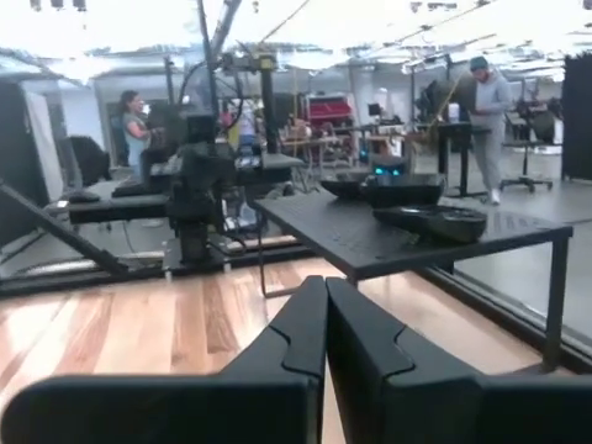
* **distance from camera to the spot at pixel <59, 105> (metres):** 3.55
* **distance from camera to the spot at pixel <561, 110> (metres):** 4.49
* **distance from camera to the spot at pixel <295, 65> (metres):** 4.02
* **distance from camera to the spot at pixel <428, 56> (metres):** 4.25
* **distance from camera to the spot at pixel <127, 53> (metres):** 3.57
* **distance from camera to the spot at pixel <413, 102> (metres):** 4.14
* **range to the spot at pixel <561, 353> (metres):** 0.44
